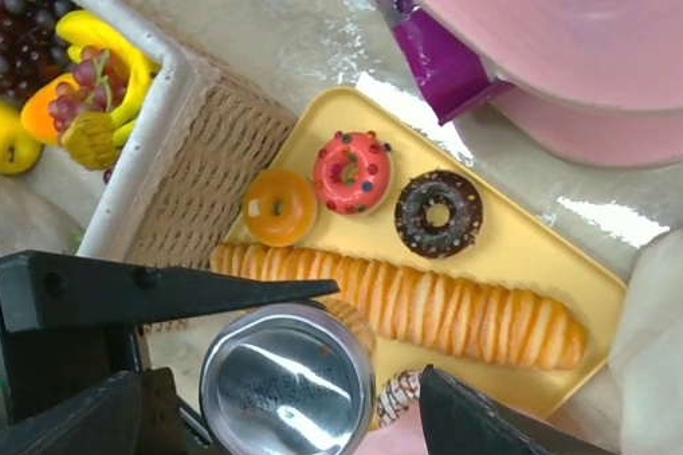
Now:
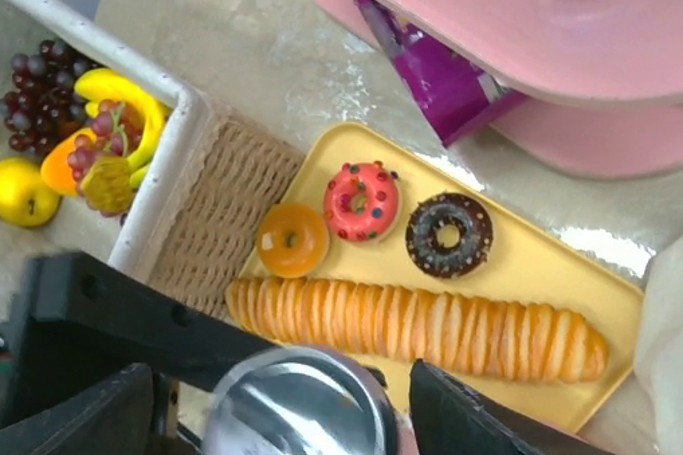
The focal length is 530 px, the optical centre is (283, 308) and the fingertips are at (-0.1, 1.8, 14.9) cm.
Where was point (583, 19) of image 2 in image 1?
[592, 17]
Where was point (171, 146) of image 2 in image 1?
[154, 113]
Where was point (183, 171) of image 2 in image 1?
[167, 137]
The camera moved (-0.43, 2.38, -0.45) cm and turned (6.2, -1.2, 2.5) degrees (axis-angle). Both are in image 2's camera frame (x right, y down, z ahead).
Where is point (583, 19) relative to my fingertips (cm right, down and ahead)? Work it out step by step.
Same point in image 1: (592, 17)
Lens distortion: small
Without the rotation = (592, 17) rotated by (-6.2, 1.2, -2.5) degrees = (579, 72)
Shift in y = 72 - 19 = 53 px
Pixels from centre = 72 - 308 = -236 px
Depth = (focal length * move down - pixels from centre * move ahead) / shift = (530 * 2.38 - (-236) * (-0.45)) / 53 = (1261.4 - 106.2) / 53 = 1155.2 / 53 = 21.8 cm
Right of the camera ≈ 12.6 cm
Down from the camera ≈ -12.1 cm
From the fingertips = (right, down, depth) - fingertips = (12.6, -12.1, 21.8) - (-0.1, 1.8, 14.9) = (12.7, -13.9, 6.9) cm
Is that point where the fingertips would close? no
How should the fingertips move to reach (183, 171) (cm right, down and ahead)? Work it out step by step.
Same point in image 1: (167, 137)
Lens distortion: small
Without the rotation = (167, 137) rotated by (-6.2, 1.2, -2.5) degrees = (176, 204)
Shift in y = 204 - 171 = 33 px
Pixels from centre = 204 - 308 = -104 px
Depth = (focal length * move down - pixels from centre * move ahead) / shift = (530 * 2.38 - (-104) * (-0.45)) / 33 = (1261.4 - 46.8) / 33 = 1214.6 / 33 = 36.8 cm
Right of the camera = (x - centre x) * depth / focal length = (183 - 283) * 36.8 / 530 = -6.9 cm
Down from the camera = (y - centre y) * depth / focal length = (171 - 308) * 36.8 / 530 = -9.5 cm
From the fingertips = (right, down, depth) - fingertips = (-6.9, -9.5, 36.8) - (-0.1, 1.8, 14.9) = (-6.8, -11.3, 21.9) cm
Is that point where the fingertips would close? no
